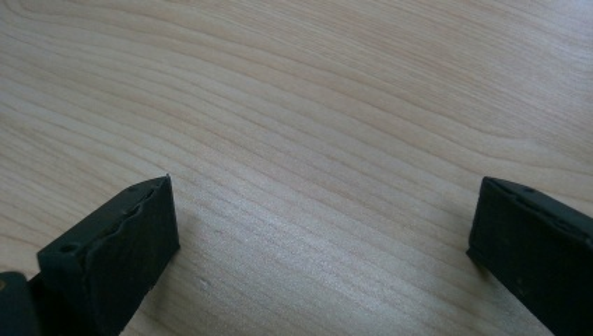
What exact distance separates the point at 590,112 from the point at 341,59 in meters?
0.10

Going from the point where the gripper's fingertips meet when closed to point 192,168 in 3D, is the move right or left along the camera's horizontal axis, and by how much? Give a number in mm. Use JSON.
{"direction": "left", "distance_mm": 46}

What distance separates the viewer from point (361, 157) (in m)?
0.11

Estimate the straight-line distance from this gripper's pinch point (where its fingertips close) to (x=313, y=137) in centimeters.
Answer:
1.8

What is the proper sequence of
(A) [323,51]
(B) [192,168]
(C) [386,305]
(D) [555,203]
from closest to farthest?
(D) [555,203]
(C) [386,305]
(B) [192,168]
(A) [323,51]

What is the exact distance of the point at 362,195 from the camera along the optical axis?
0.10m

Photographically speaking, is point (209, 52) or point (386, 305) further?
point (209, 52)

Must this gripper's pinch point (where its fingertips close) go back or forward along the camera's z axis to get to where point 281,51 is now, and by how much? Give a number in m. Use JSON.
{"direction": "forward", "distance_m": 0.022}

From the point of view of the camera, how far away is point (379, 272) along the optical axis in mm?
93

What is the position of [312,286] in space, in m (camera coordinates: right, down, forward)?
(0.005, 0.036, 0.092)

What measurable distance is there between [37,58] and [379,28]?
154 mm

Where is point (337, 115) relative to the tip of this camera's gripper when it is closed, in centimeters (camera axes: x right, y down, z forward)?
(0.7, -2.7, 0.6)

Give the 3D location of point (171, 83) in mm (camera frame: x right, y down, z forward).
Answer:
(-52, -35, 127)

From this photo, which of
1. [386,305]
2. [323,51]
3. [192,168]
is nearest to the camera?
[386,305]

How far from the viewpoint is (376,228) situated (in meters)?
0.10

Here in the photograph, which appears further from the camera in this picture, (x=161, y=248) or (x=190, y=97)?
(x=190, y=97)

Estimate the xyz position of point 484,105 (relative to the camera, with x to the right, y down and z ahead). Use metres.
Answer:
(0.075, -0.024, 0.119)

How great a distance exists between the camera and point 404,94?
4.82 inches

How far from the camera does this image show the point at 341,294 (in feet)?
0.30

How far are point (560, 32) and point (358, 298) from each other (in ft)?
0.49

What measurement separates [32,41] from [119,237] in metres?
0.14

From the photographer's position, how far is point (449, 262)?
3.69 inches

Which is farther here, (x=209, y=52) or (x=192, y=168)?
(x=209, y=52)

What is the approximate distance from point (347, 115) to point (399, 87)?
2.6cm

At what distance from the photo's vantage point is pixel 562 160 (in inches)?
4.26

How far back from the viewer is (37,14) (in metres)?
0.15

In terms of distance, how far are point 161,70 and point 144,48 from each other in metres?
0.02
